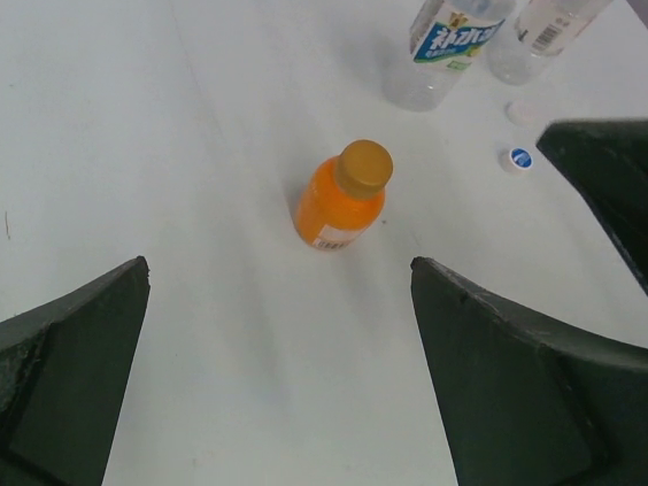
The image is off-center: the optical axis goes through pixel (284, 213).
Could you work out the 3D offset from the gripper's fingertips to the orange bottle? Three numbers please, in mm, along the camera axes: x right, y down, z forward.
47, -27, 194
